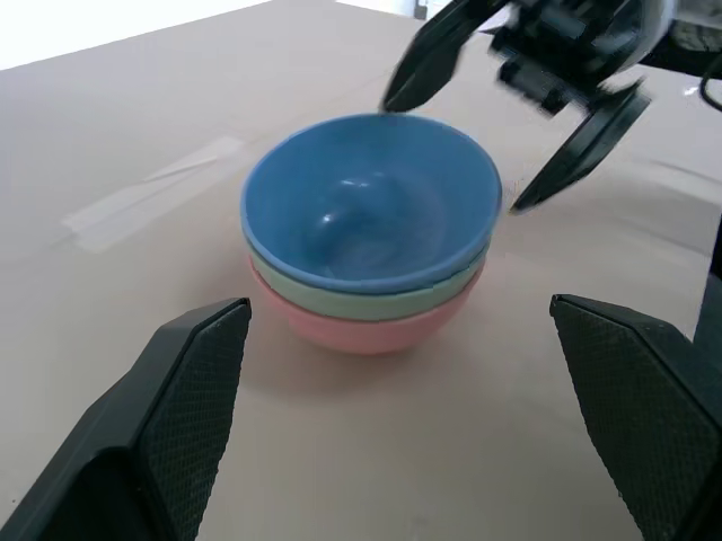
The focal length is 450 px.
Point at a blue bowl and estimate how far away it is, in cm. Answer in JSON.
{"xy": [367, 203], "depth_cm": 29.2}
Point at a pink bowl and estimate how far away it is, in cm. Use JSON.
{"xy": [344, 335], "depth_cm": 20.6}
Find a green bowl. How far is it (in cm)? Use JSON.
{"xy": [329, 303], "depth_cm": 19.3}
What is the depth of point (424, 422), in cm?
22.4
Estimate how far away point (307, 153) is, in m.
0.267
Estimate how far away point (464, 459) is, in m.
0.209
